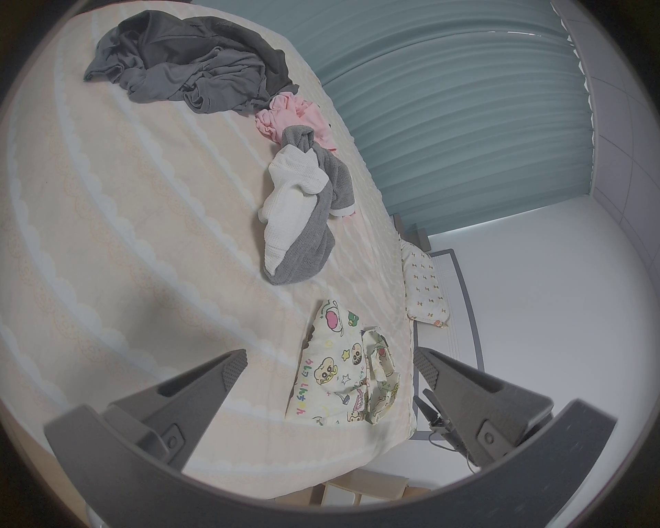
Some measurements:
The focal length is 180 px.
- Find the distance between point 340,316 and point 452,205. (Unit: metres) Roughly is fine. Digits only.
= 1.75
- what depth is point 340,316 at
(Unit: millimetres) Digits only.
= 305
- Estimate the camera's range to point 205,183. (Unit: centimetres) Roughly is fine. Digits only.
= 18
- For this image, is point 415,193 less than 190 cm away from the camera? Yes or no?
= yes
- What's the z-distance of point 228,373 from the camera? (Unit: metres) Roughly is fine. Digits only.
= 0.07
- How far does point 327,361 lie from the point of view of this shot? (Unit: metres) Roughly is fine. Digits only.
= 0.25
